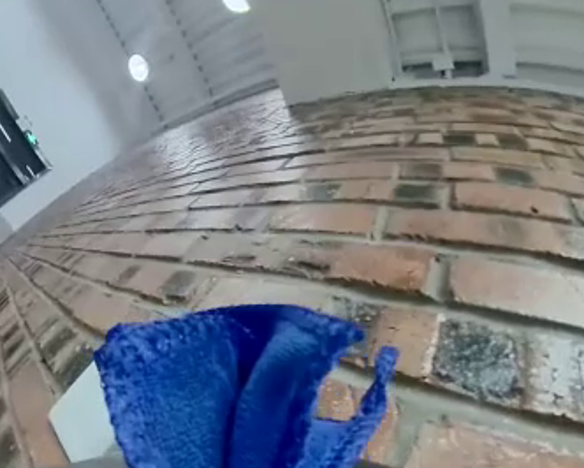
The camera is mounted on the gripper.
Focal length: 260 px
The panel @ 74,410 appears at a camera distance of 12.7 centimetres.
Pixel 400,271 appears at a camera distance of 18.7 centimetres.
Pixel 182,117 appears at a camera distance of 398.6 centimetres.
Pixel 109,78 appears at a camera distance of 373.6 centimetres.
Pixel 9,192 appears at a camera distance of 271.0 centimetres.
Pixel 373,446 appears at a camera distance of 9.5 centimetres.
